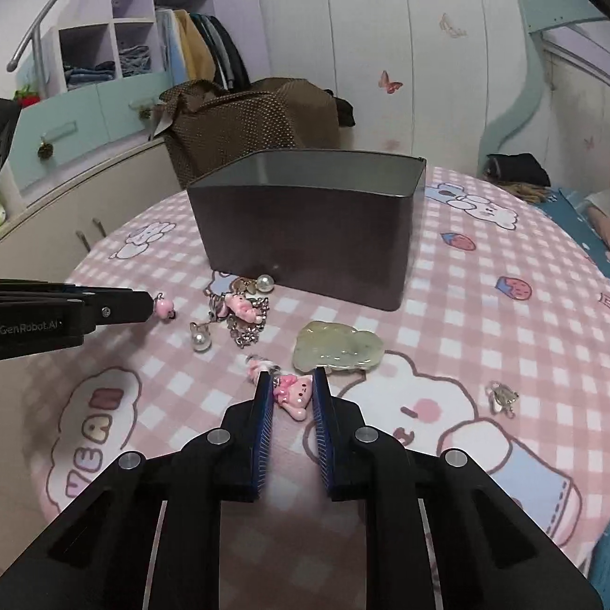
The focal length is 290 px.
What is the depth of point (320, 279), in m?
0.17
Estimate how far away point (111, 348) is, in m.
0.17
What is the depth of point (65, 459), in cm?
10.5
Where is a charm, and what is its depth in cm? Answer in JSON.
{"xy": [164, 308], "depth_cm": 17.3}
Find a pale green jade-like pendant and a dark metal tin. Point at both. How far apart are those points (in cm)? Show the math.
Pale green jade-like pendant: pixel (338, 350), depth ≈ 13.5 cm
Dark metal tin: pixel (309, 225), depth ≈ 15.0 cm
Difference in the image plane ≈ 6.5 cm
Depth difference = 15.0 - 13.5 = 1.5 cm
Straight-line distance = √(difference in the image plane² + depth difference²) = √(6.5² + 1.5²) = 6.7 cm
